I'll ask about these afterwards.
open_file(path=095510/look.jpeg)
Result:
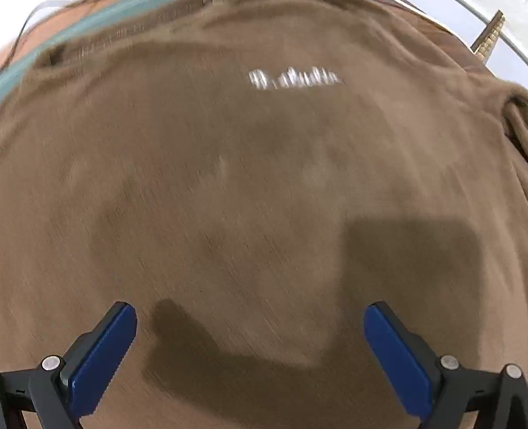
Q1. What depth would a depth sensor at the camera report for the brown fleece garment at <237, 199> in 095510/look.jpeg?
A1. Around 15.2cm

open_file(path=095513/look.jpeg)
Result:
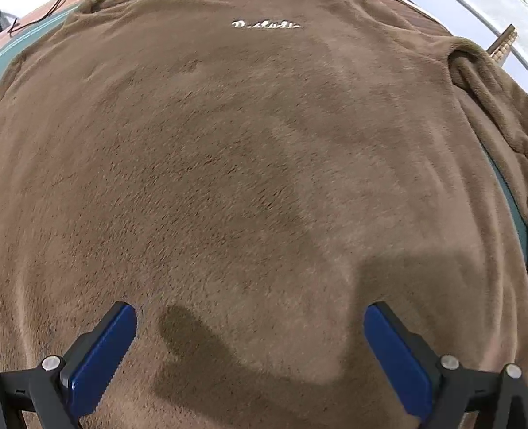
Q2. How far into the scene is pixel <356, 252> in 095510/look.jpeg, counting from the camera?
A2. Around 14.3cm

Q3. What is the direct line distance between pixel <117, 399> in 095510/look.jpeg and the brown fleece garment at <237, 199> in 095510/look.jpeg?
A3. Around 13.4cm

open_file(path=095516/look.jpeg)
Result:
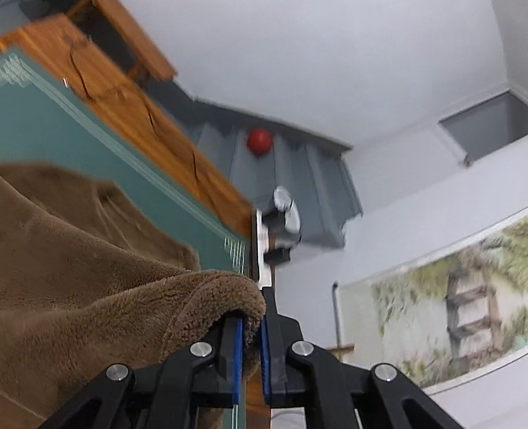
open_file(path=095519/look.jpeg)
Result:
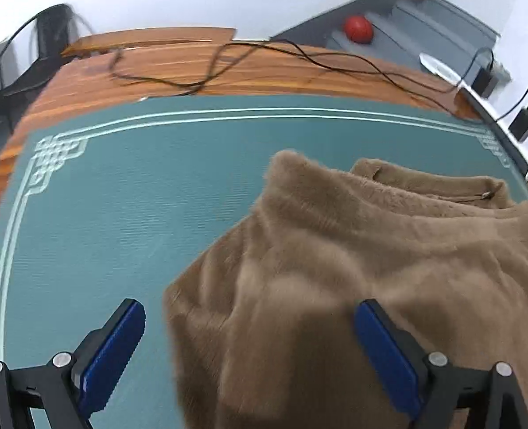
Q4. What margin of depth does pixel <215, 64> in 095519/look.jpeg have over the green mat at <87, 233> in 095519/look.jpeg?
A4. Around 16.0cm

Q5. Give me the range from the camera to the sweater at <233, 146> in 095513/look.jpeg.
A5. Around 17.3cm

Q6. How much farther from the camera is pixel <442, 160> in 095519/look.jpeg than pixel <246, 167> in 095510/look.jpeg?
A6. 12.9cm

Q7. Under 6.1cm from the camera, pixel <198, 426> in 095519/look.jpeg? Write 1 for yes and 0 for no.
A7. 0

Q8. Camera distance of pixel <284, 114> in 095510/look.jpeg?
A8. Around 17.4cm

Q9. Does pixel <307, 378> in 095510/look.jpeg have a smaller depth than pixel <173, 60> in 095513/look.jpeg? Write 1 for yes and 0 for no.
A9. 1

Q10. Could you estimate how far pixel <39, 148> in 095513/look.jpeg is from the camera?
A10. Around 16.7cm

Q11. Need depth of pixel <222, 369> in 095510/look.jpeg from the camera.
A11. Around 11.9cm

